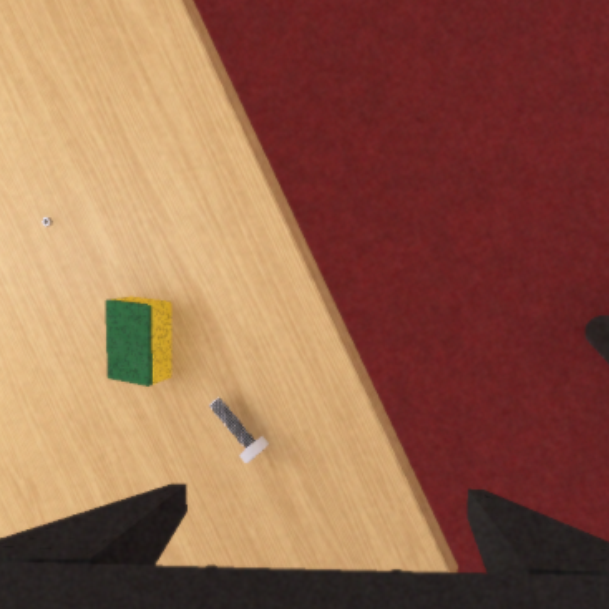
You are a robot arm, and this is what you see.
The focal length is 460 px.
Give me the depth of the bolt seen at 238,430. Answer in mm. A rough figure will do. Spell it out. -> four hundred seventy-eight millimetres
farther from camera: the point at 319,545 or the point at 271,113? -> the point at 271,113
depth of the sponge seen at 138,341
Answer in mm. A rough figure will do. Spell it out. -> four hundred ninety-three millimetres
What's the distance to the point at 535,43 from the camera position? Answer in mm. A rough figure will do. Spell it out. -> one thousand one hundred thirty-two millimetres
Find the depth of the point at 68,433. Answer in mm. A rough figure will do. Spell it out. -> six hundred seven millimetres
distance from camera to the point at 294,365? Answer in mm. A rough figure will do. Spell it out. -> four hundred sixty-four millimetres
From where this photo was taken, how far away is the point at 478,112? Answer in mm. A rough figure will do. Spell it out. -> one thousand two hundred four millimetres
